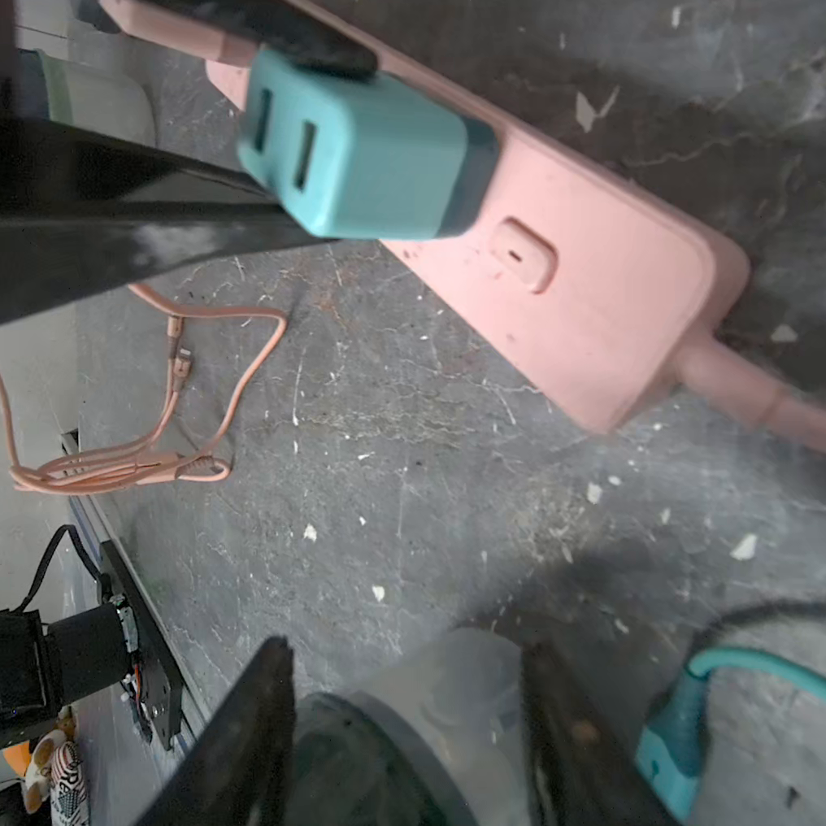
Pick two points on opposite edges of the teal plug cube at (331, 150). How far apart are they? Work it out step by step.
Real size ≈ 5.6 cm
Edge pixels: (240, 132), (490, 182)
Size in pixels = √((490 − 240)² + (182 − 132)²) = 255 px
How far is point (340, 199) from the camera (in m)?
0.107
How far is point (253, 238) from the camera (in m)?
0.119
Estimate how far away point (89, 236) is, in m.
0.101
